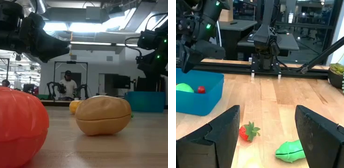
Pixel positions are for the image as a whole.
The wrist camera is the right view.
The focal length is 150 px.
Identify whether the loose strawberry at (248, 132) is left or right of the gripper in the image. left
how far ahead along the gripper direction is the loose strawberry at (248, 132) ~14.9 cm
